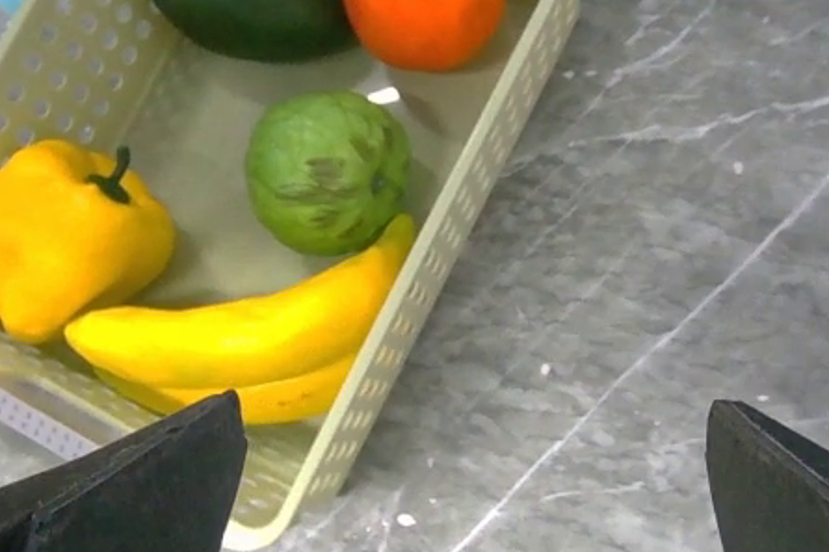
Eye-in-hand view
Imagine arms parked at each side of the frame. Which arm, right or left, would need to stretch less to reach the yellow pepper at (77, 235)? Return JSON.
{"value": "left"}

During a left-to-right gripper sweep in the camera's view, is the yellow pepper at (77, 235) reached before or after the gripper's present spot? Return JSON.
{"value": "before"}

